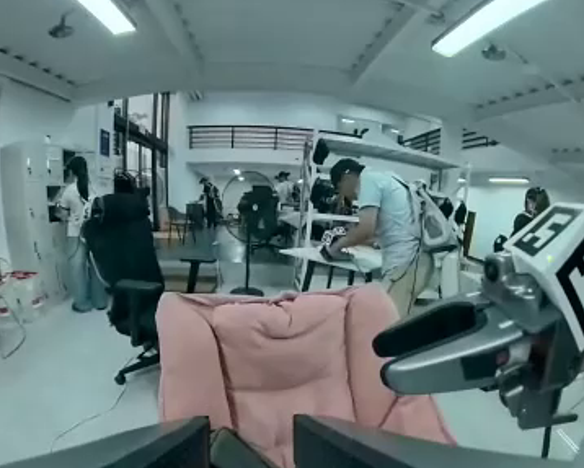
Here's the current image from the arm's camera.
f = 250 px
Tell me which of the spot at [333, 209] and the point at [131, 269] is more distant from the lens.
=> The spot at [333, 209]
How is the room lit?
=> It is brightly lit, with long white lights glowing on the ceiling.
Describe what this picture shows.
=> A wide-angle view of a bright indoor workspace shows a pink cushioned seat in front, gripper fingers at the edges, and several people standing around shelves and tables behind it.
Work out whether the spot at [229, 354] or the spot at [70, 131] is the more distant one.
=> The spot at [70, 131]
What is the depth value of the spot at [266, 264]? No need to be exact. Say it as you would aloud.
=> Three hundred seventy-four centimetres
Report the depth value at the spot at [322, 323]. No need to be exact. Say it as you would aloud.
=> Sixty-two centimetres
